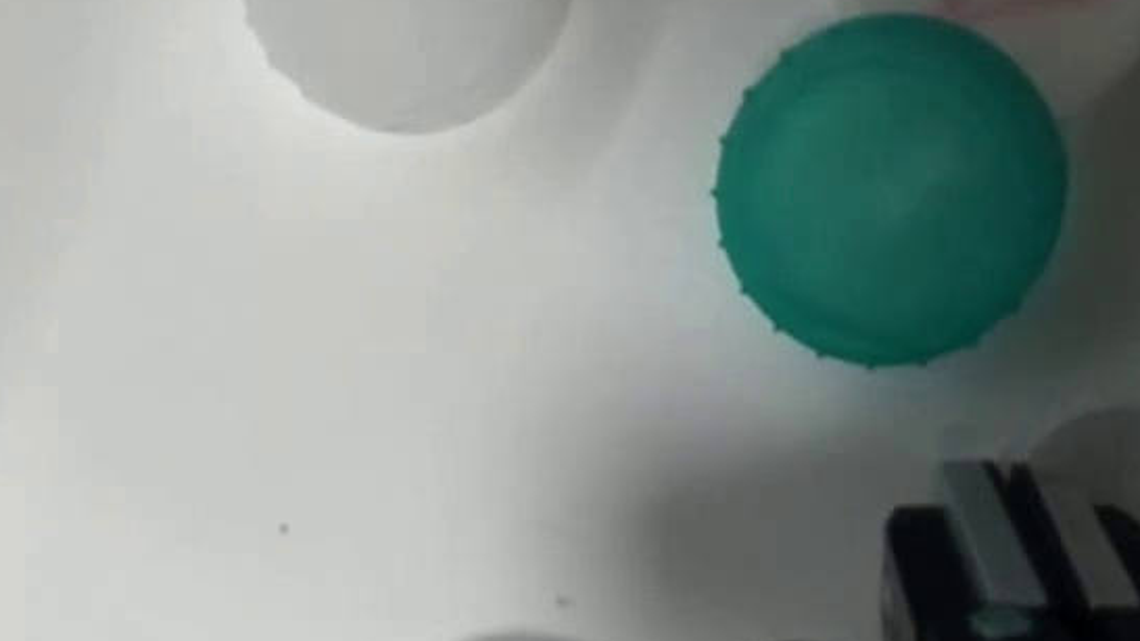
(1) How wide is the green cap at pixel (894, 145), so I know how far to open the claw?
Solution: 1.5 in.
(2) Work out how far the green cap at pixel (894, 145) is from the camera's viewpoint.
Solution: 6.2 in.
